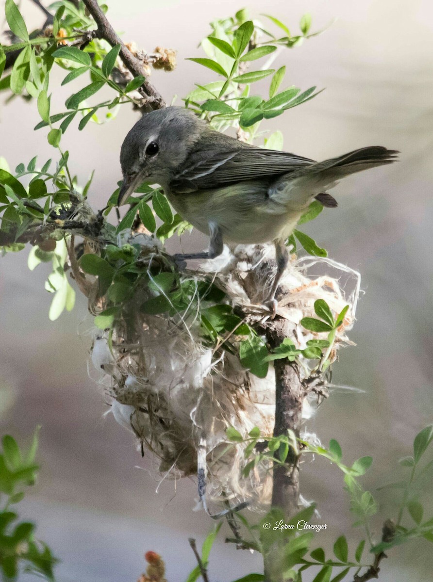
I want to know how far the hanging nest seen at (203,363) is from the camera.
0.309 m, roughly.

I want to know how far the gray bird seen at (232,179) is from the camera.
0.342 m, roughly.

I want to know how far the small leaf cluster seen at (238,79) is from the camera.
0.317 m, roughly.

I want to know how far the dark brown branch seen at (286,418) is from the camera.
0.307 m, roughly.

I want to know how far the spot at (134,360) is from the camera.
0.324 m, roughly.

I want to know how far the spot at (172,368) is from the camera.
0.315 m, roughly.

